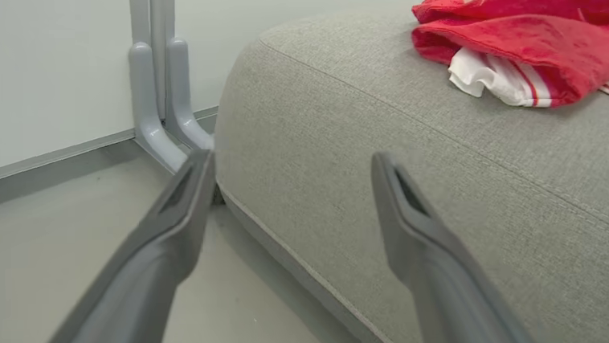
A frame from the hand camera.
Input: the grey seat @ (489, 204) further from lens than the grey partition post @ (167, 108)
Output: Nope
